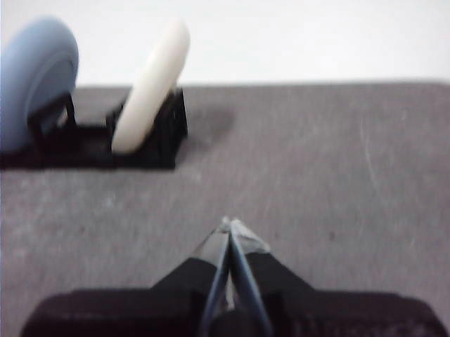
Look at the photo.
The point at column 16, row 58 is 5.9 inches above the tabletop.
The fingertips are 5.0 inches off the tabletop.
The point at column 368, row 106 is 0.0 inches above the tabletop.
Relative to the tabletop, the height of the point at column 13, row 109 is 3.8 inches.
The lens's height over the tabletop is 8.6 inches.
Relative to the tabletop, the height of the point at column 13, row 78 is 5.2 inches.
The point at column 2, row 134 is 2.7 inches above the tabletop.
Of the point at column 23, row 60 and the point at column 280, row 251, the point at column 280, row 251 is lower.
